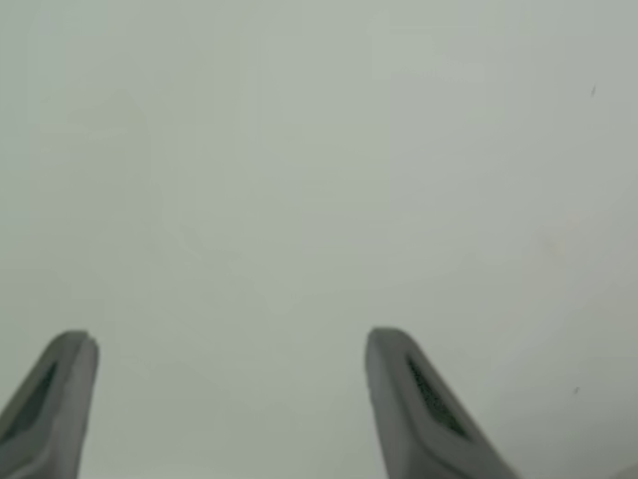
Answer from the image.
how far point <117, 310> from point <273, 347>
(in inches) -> about 6.9 inches
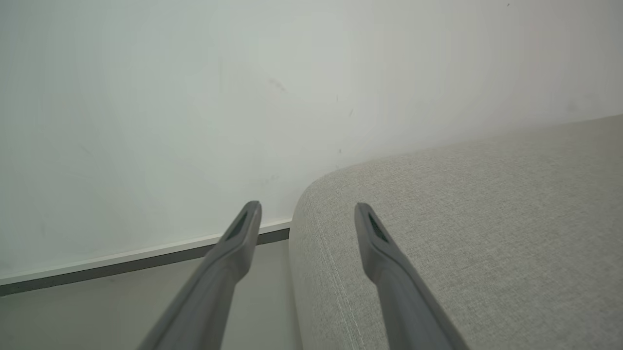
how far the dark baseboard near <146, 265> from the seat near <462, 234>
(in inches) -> about 30.2 inches
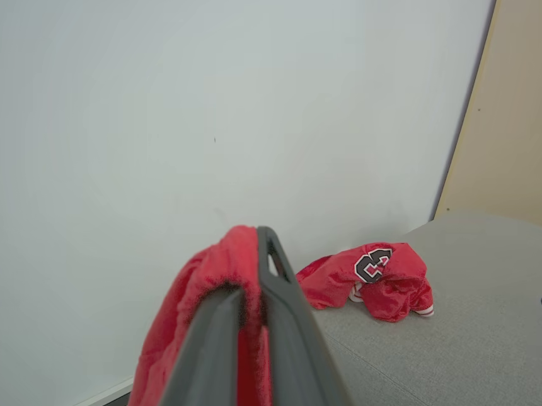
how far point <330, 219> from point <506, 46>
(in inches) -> about 42.2 inches
